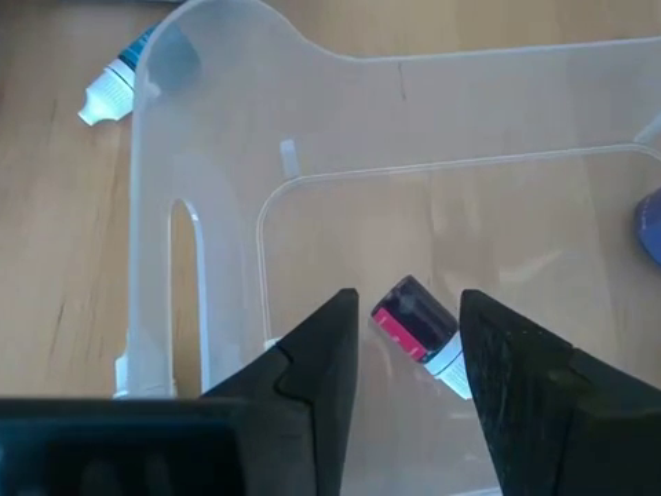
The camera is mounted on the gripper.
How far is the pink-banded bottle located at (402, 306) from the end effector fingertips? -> ~0.033 meters
